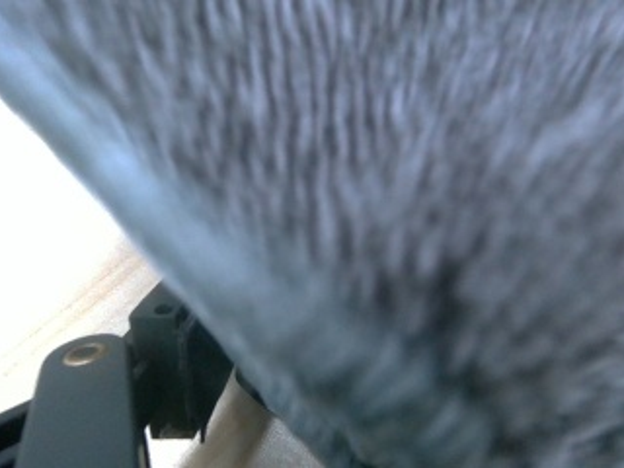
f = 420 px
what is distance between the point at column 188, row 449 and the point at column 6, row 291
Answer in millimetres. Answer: Around 67 millimeters
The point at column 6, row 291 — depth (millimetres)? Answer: Around 115 millimeters
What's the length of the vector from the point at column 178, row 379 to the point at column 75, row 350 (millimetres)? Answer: Around 16 millimeters
